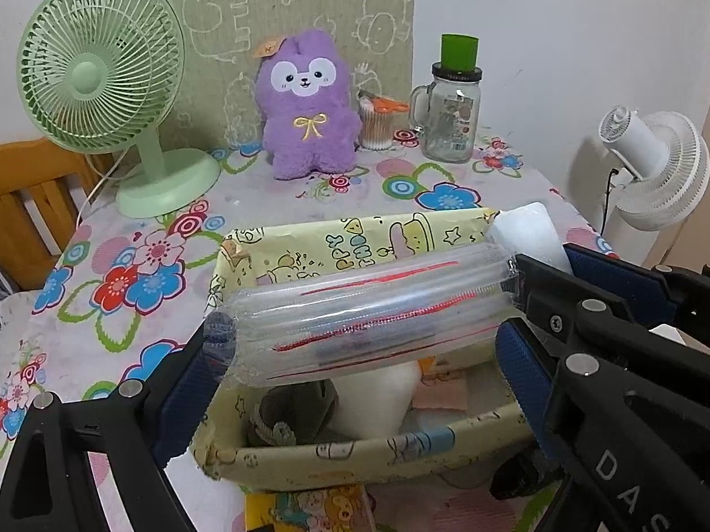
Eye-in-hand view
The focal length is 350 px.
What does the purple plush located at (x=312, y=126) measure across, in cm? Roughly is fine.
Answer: 12 centimetres.
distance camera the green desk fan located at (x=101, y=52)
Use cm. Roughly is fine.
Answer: 24 centimetres.
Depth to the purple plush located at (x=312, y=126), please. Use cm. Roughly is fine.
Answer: 45 centimetres.
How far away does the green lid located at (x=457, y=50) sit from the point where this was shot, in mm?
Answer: 419 millimetres.
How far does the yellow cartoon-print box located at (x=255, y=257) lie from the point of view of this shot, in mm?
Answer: 237 millimetres.
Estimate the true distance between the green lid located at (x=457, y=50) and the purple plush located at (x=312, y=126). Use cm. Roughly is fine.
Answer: 22 centimetres.
